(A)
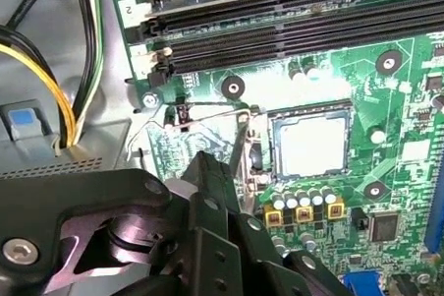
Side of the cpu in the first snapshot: right.
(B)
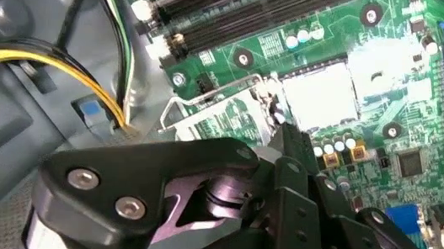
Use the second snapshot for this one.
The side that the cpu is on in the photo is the right.
